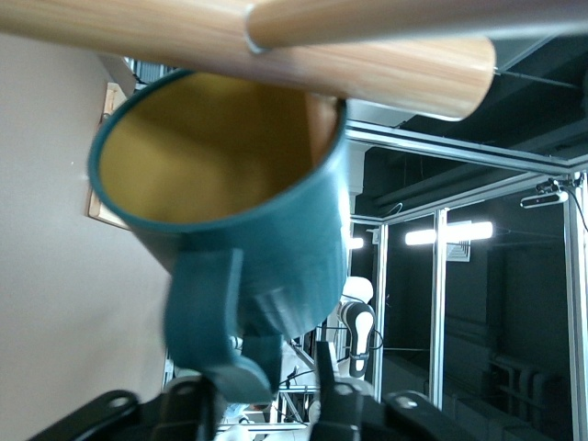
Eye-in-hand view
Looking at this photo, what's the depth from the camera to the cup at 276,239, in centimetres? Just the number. 8.4
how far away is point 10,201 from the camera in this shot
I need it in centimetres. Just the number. 37.3
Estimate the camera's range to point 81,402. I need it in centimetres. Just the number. 65.0
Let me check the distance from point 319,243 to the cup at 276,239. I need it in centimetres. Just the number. 1.5
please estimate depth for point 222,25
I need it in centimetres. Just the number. 7.7
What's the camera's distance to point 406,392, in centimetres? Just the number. 11.0
